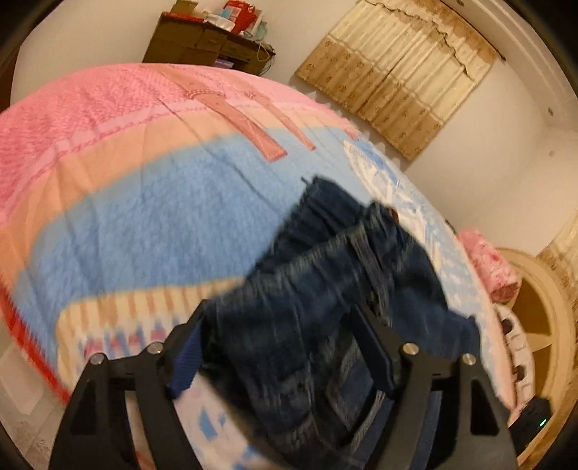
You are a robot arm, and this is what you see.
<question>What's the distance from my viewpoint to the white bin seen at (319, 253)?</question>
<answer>not in view</answer>
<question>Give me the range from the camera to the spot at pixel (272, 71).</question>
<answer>roughly 181.1 centimetres</answer>
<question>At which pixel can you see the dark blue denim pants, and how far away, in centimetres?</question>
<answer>(325, 289), 12.1 centimetres</answer>
